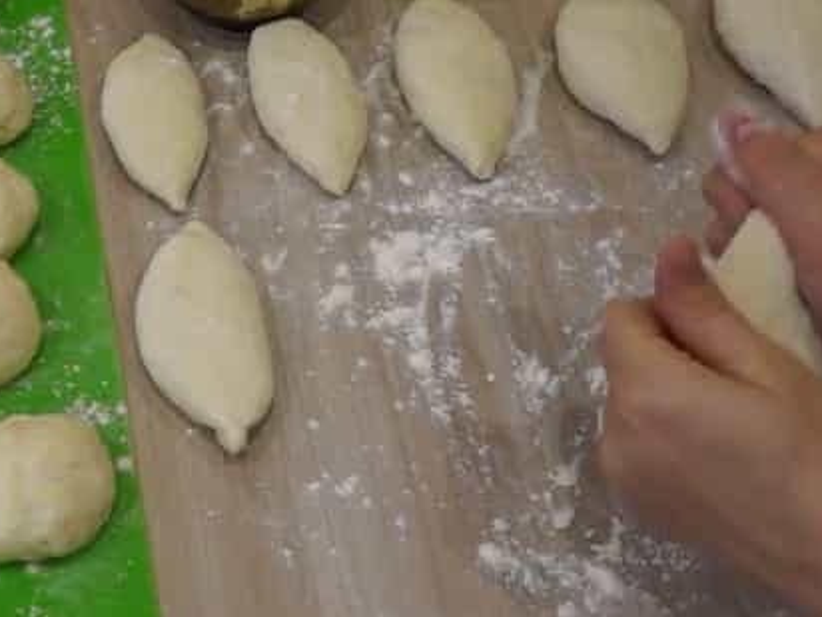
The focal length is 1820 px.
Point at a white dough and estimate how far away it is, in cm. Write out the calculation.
Location: (206, 334)
Opposite edges: (178, 232), (238, 452)
Size in the image = √((238 - 178)² + (452 - 232)²) = 228 px
Real size ≈ 10.0 cm
Depth = focal length · real size / size in the image = 1820 · 10.0 / 228 = 79.8 cm
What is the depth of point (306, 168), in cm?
86.0
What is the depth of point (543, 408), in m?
0.795
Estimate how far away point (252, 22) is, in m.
0.910
